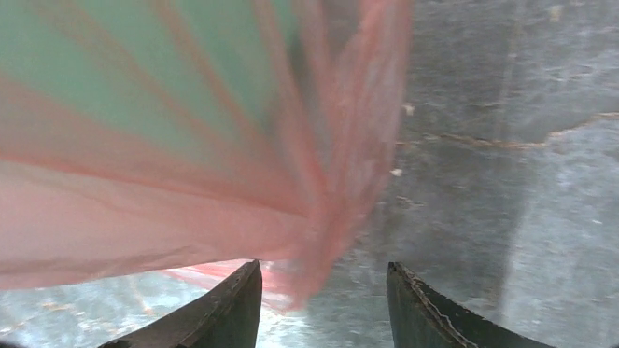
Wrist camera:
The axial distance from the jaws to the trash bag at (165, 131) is 6.5 cm.
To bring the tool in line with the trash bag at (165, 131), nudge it left.
